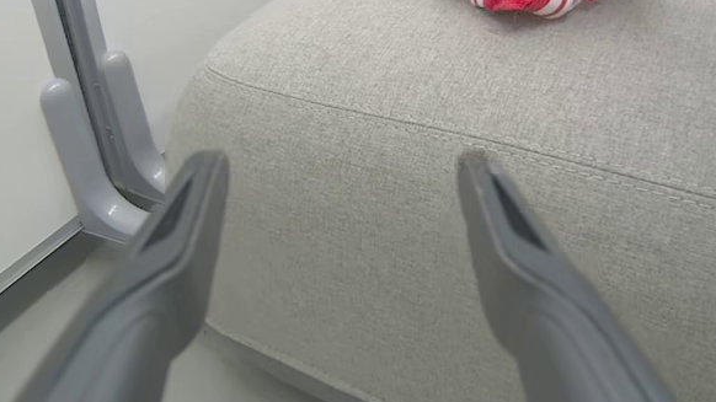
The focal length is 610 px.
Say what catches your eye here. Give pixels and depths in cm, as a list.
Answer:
- grey frame post (65, 9): 61.8 cm
- grey seat (682, 133): 29.4 cm

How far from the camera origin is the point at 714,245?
0.905ft

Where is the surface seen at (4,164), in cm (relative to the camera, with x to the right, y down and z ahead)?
(-35.3, -3.7, 59.7)

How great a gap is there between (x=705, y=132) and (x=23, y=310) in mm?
709

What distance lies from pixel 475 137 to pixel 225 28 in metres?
0.611

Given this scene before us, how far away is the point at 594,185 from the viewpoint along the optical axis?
297 millimetres

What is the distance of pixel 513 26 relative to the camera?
374 mm

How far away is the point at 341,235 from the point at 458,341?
0.305 feet

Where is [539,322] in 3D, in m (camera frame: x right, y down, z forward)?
(0.021, 0.014, 0.070)

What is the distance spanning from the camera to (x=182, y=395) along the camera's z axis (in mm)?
606

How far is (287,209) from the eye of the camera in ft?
1.273

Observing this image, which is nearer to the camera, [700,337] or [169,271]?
[169,271]

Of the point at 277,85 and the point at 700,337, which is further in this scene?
the point at 277,85

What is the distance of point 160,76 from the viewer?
0.753 metres

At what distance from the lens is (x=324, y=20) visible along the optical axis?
0.421 m

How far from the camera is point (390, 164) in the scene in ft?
1.129

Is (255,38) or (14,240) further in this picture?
(14,240)

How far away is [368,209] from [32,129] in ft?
1.426
